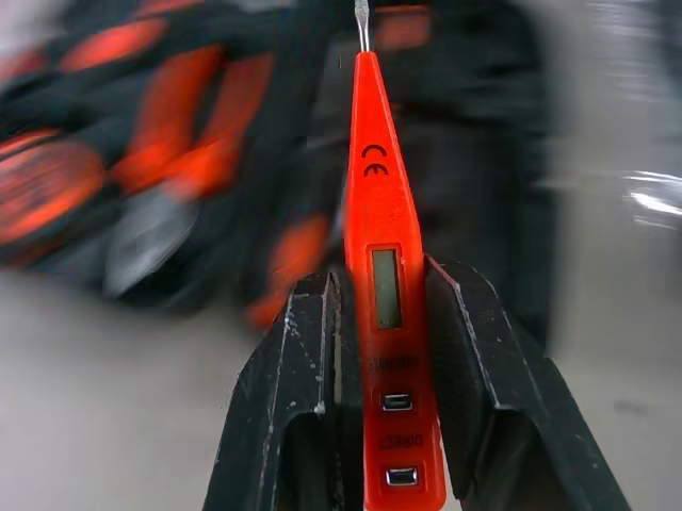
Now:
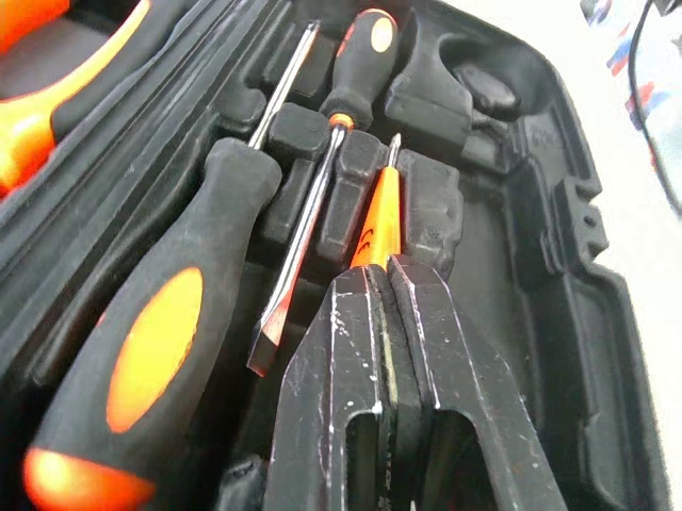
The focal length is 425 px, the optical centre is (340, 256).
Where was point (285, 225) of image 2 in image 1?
hidden
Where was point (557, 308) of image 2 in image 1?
[539, 217]
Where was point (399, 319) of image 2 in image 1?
on the gripper
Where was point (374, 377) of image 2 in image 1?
on the gripper
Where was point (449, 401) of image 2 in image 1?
on the gripper
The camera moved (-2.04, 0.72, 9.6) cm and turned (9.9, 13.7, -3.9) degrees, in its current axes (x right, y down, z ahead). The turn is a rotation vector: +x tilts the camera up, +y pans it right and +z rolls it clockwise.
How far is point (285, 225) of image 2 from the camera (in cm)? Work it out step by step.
Same point in image 1: hidden, so can't triangulate
Depth ~ 11.6 cm
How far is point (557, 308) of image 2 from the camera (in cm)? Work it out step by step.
Same point in image 1: (539, 217)
Lens distortion: small
Without the rotation = (539, 217) rotated by (-9.9, -13.7, 3.9) degrees = (425, 300)
Parallax in x = 425 - 557 = -132 px
Pixels from centre = 425 - 340 = 85 px
Depth = (focal length * move right - pixels from centre * move ahead) / parallax = (425 * (-2.04) - 85 * 9.6) / (-132) = (-867 - 816) / (-132) = -1683 / (-132) = 12.8 cm
